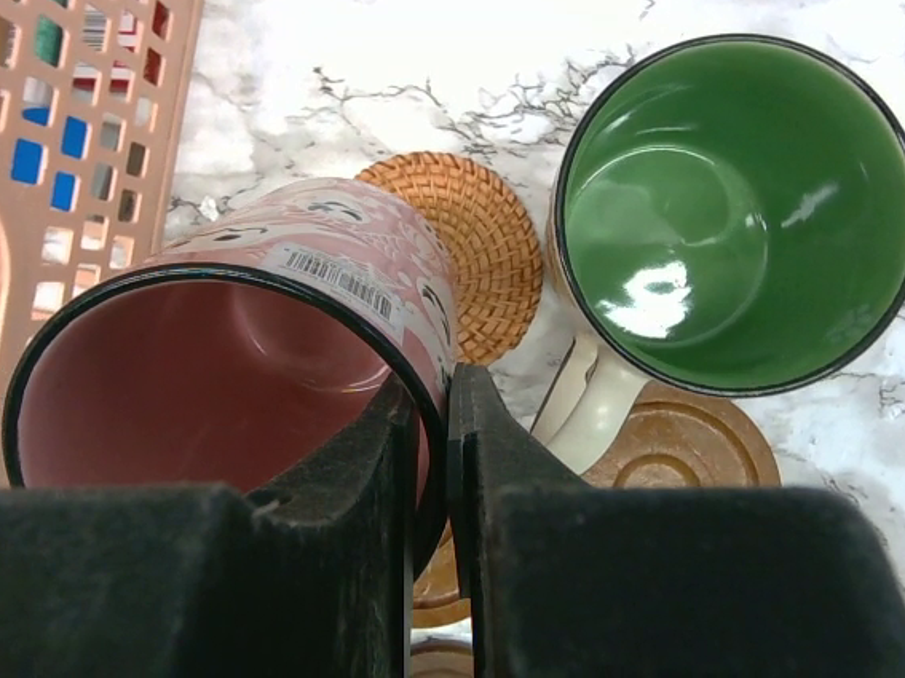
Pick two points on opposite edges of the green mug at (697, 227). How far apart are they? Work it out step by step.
Actual size ≈ 9.8 cm
Edges: (635, 66), (762, 393)
Size in the image = √((762 − 635)² + (393 − 66)²) = 351 px
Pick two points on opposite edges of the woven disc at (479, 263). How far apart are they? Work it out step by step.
Actual size ≈ 9.8 cm
Edges: (418, 151), (521, 339)
Size in the image = √((521 − 418)² + (339 − 151)²) = 214 px
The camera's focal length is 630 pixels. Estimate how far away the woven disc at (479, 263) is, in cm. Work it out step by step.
Distance = focal length × actual size ÷ size in the image = 630 × 9.8 ÷ 214 = 28.9 cm
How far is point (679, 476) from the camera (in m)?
0.284
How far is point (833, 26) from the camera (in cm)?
28.4
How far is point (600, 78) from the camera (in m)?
0.290
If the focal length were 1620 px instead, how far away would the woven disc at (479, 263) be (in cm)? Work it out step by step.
Distance = focal length × actual size ÷ size in the image = 1620 × 9.8 ÷ 214 = 74.2 cm
